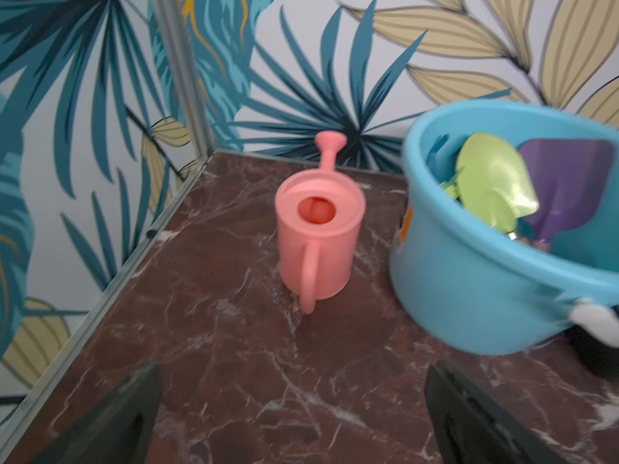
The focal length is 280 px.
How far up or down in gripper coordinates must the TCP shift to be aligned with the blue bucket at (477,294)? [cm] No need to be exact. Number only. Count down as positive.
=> +7
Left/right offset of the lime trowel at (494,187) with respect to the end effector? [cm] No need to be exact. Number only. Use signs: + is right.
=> +21
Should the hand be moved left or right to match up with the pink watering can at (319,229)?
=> right
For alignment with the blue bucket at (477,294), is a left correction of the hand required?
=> No
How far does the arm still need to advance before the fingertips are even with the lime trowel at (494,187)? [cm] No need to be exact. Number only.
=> 21
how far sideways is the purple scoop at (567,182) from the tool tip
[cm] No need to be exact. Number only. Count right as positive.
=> +28
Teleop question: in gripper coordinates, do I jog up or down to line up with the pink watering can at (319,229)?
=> down
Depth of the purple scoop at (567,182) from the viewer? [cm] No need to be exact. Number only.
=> 28
